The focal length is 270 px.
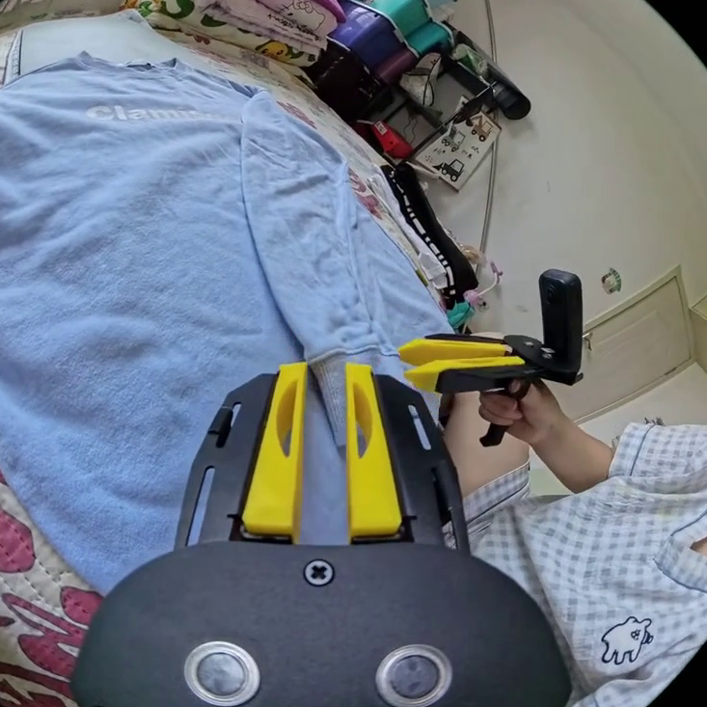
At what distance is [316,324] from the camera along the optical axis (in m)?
0.225

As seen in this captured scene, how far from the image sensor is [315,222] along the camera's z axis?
12.27 inches

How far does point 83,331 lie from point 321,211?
0.314 m

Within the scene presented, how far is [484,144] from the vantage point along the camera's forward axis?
1.719 m

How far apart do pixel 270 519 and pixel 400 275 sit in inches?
17.81

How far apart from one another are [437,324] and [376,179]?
0.489 m

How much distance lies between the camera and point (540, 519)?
1.121 feet

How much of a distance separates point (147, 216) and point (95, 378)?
129 millimetres

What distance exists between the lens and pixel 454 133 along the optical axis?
1.674m

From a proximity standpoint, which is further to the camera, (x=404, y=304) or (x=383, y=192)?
(x=383, y=192)

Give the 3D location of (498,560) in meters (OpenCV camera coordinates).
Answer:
(0.230, 0.310, 0.311)

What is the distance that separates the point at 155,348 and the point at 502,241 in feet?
8.577

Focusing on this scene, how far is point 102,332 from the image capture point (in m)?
0.106

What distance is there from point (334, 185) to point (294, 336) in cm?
34.2

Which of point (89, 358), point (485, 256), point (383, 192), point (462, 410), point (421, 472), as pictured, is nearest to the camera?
point (421, 472)

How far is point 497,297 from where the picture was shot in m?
2.319

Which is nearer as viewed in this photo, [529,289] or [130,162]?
[130,162]

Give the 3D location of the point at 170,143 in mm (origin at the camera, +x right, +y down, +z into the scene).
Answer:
(-187, -228, 194)

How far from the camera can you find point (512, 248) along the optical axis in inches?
81.84

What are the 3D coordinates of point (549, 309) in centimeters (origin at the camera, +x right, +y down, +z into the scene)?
(18.9, -4.3, 22.3)

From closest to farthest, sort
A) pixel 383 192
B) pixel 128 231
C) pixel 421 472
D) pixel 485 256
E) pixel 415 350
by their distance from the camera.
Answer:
pixel 421 472 < pixel 128 231 < pixel 415 350 < pixel 383 192 < pixel 485 256

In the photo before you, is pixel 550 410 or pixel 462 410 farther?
pixel 462 410

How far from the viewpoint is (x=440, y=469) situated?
0.254ft
